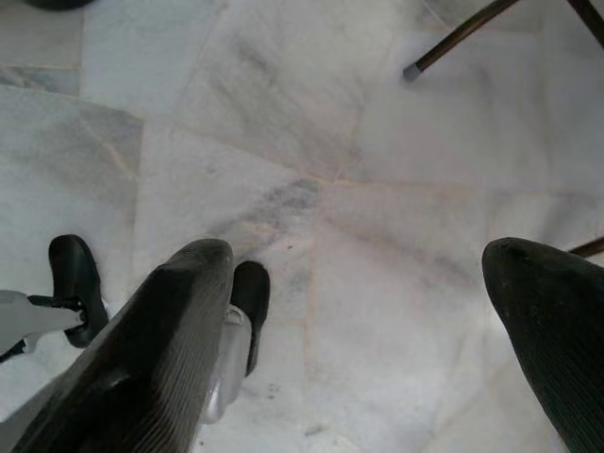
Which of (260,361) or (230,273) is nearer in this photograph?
(230,273)

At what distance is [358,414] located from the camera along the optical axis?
26.52 inches

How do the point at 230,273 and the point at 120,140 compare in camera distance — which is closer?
the point at 230,273

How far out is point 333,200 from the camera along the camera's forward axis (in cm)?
69.7

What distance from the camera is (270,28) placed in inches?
27.96

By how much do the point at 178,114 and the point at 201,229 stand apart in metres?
0.21

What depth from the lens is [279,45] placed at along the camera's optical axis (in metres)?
0.71

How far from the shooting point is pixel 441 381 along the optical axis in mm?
695

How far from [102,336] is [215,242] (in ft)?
0.13

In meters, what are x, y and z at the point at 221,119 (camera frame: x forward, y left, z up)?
(0.699, 0.141, 0.185)

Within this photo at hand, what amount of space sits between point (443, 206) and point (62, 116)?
71.0cm

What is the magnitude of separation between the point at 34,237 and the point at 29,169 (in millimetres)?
123

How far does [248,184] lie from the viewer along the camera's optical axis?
0.69 m

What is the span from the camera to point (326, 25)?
710 mm

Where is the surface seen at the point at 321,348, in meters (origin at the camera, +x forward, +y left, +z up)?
(0.676, -0.040, -0.225)

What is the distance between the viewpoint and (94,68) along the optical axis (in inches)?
27.51

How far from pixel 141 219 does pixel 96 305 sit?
164 mm

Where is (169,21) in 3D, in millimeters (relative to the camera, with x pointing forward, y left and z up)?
(701, 236, 365)

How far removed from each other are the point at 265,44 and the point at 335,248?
0.40 m

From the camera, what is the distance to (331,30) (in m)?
0.71

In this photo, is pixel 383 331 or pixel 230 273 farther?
pixel 383 331
